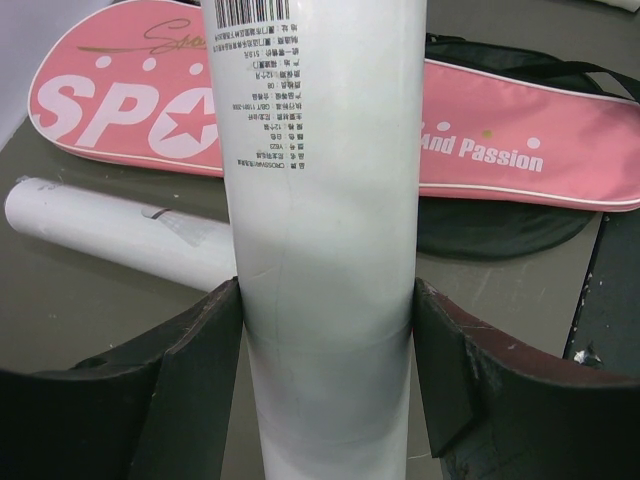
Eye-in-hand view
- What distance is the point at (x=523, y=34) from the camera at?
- 407 millimeters
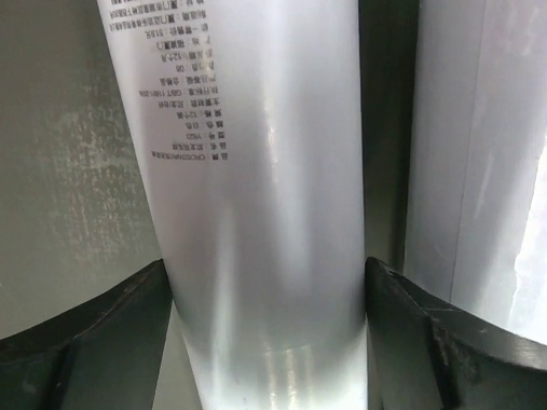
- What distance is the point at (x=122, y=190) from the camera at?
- 168 millimeters
